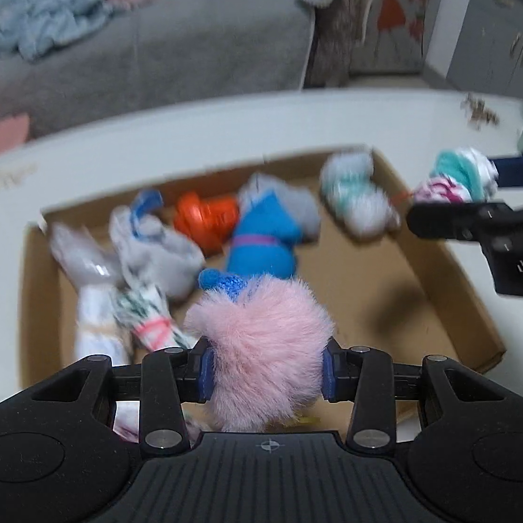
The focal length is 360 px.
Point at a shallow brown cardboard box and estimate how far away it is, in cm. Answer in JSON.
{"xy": [397, 295], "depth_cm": 26.8}
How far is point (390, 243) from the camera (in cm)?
29.6
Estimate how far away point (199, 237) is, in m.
0.257
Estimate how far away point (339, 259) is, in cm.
28.4
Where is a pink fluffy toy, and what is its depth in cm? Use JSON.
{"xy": [269, 337], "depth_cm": 11.6}
